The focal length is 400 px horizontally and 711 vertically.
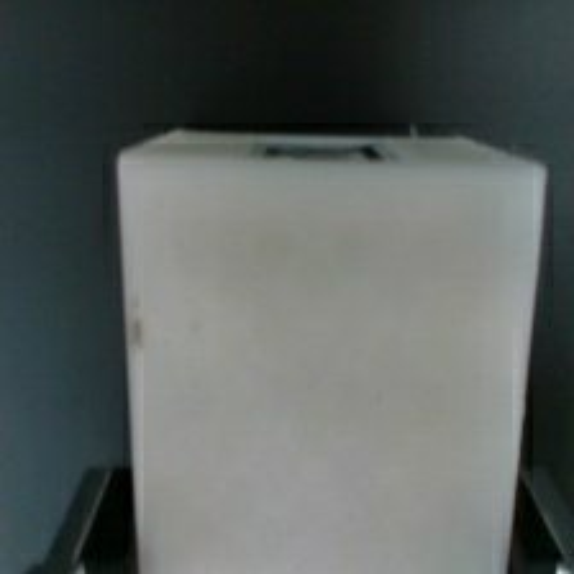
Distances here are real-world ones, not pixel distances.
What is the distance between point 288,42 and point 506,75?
43 mm

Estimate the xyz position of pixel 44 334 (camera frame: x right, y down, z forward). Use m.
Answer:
(-0.056, 0.007, 0.092)

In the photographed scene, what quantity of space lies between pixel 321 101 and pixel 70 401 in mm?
69

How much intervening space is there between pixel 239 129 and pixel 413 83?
3.6 cm

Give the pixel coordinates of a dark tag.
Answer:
(321,155)

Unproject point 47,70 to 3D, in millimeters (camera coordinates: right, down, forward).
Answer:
(-50, -25, 83)

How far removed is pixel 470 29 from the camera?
0.260 feet

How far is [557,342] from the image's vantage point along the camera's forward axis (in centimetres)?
8.8

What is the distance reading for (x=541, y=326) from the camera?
0.09 metres

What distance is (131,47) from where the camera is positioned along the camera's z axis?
8.2cm

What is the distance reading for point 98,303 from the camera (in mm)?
90

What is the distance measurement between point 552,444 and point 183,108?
3.57 inches

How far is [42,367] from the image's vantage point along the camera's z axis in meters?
0.09

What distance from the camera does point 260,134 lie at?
0.08 meters

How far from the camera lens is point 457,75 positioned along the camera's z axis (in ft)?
0.27
